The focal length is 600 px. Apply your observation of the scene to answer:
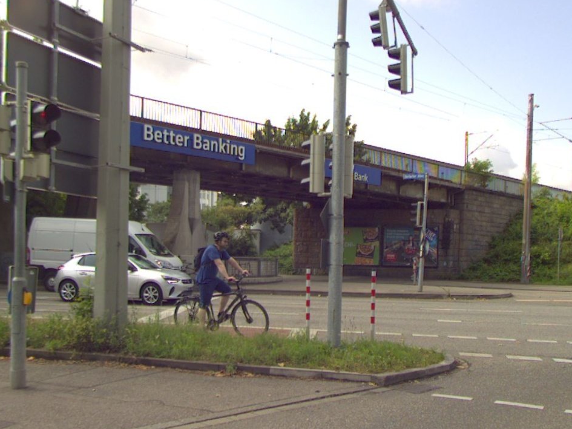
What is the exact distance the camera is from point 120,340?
8255 millimetres

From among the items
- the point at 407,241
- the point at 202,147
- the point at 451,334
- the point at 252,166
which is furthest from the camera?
the point at 407,241

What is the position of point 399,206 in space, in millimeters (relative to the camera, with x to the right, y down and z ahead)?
(7990, -468, 42797)

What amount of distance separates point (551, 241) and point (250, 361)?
39.7 m

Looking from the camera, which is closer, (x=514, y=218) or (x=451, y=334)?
(x=451, y=334)

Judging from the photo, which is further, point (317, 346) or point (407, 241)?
point (407, 241)

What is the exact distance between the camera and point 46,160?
8530mm

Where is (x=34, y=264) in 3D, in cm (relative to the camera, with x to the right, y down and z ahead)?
(-847, 163, 1996)

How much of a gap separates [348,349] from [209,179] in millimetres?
24601

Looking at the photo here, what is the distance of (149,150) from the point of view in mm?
25683

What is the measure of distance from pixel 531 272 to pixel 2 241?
30.7 m

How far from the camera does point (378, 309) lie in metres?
16.6

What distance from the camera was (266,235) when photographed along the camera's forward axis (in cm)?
6448

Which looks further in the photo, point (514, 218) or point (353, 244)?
point (514, 218)

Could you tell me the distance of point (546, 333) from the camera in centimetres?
1210

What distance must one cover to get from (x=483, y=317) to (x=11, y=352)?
11.1 m

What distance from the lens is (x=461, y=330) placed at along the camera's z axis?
12.1 metres

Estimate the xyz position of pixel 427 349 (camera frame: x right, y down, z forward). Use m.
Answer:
(2.26, 2.09, 9.57)

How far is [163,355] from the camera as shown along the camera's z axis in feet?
25.7

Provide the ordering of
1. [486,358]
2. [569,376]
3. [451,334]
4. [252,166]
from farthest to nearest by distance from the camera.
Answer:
[252,166]
[451,334]
[486,358]
[569,376]

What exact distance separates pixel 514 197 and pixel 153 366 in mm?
43285

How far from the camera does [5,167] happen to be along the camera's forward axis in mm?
6729

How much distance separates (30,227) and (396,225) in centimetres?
2619
